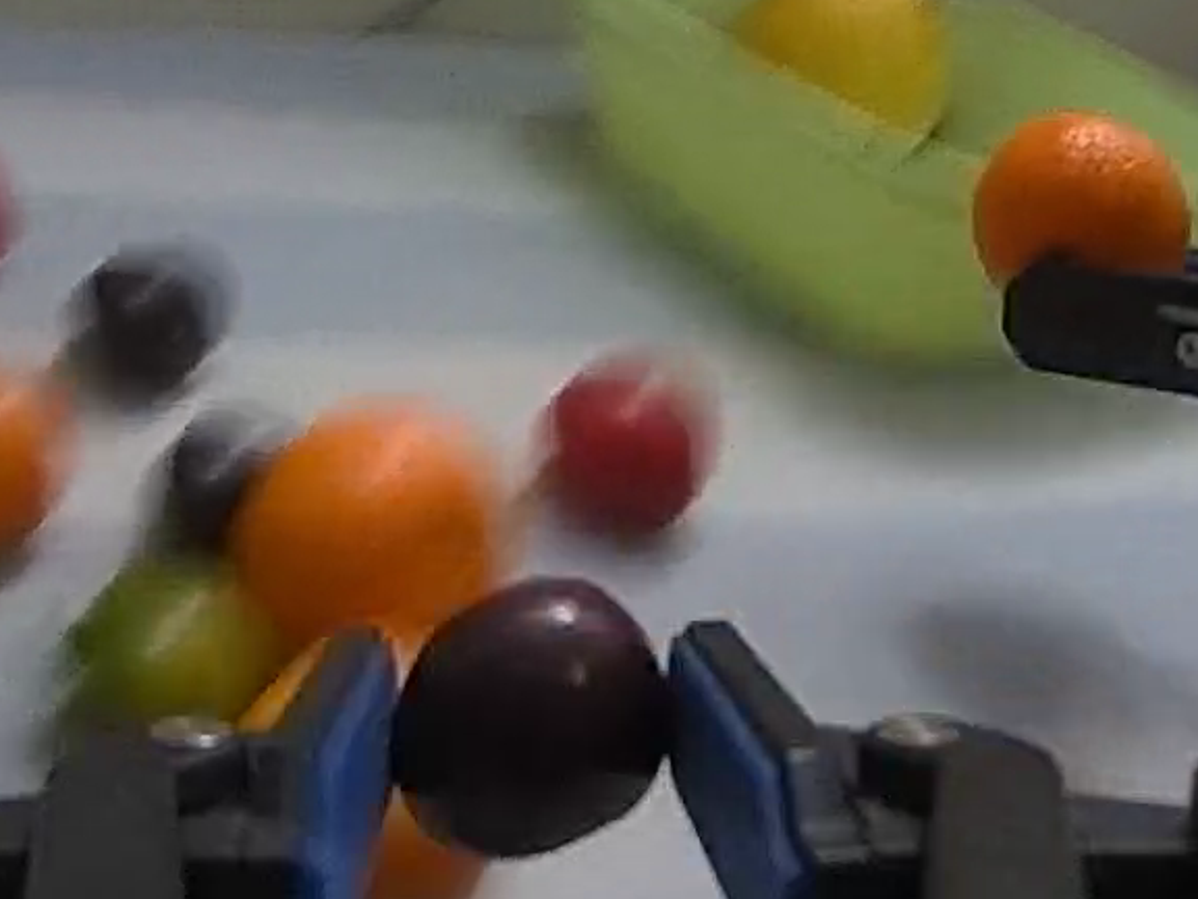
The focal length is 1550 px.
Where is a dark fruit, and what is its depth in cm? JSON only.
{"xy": [154, 314], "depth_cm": 27.5}
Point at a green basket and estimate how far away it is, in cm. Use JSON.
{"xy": [810, 202], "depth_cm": 34.9}
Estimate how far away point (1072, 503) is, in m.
0.327
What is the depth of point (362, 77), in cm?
45.9
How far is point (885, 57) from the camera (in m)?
0.427
